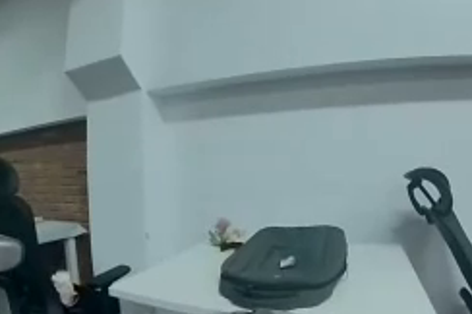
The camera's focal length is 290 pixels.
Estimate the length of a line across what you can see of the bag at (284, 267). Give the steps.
Actual size ≈ 31.7 cm
Edge pixels: (220, 270), (344, 266)
Size in the image = √((344 - 220)² + (270 - 266)²) = 124 px
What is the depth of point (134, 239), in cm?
137.4
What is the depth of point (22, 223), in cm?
83.4
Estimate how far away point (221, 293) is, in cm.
69.7
